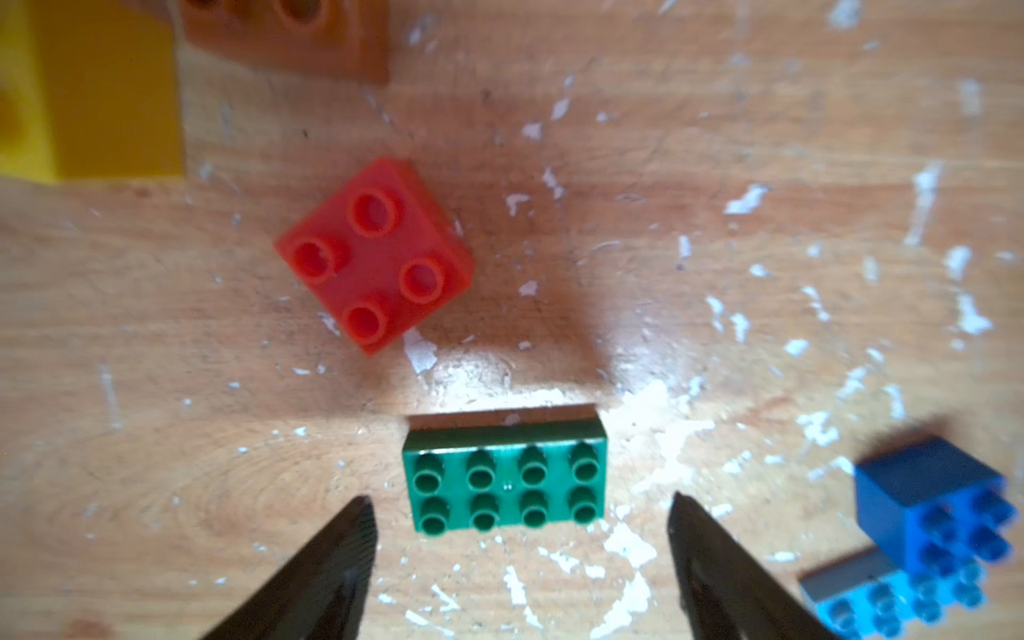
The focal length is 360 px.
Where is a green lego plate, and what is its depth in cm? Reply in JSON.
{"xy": [524, 474], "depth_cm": 11.1}
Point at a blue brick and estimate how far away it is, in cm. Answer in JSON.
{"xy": [933, 510], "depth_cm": 11.7}
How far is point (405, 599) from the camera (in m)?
0.14
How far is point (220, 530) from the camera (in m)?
0.13
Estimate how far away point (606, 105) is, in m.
0.09
